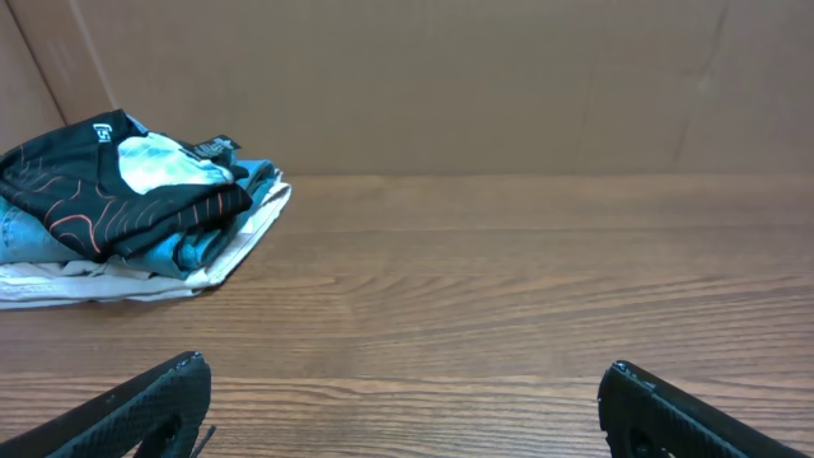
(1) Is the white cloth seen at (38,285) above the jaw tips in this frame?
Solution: Yes
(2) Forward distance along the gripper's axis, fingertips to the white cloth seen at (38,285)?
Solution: About 23.4 cm
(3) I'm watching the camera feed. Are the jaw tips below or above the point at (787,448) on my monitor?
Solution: Above
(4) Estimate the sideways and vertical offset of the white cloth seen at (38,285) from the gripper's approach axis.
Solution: Left: 33.0 cm; down: 13.3 cm
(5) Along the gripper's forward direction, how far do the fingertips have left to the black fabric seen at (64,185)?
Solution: About 26.3 cm
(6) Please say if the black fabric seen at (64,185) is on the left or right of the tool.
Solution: Left
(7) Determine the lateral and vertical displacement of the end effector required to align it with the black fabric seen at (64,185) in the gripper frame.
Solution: Left: 29.7 cm; down: 4.8 cm
